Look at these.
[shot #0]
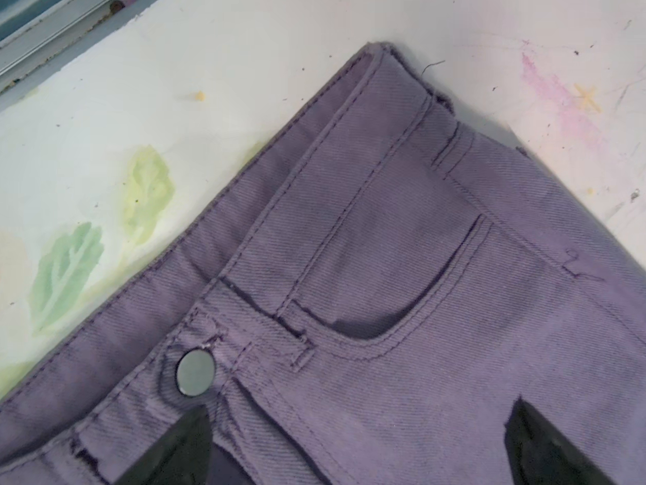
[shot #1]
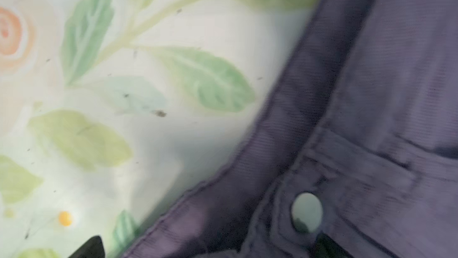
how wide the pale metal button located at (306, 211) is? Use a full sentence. The physical width of the pale metal button located at (306, 211) comes out to 0.6 in.
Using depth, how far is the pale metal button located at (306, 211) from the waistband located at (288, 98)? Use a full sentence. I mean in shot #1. From the pale metal button located at (306, 211) to the waistband located at (288, 98) it is 2.1 in.
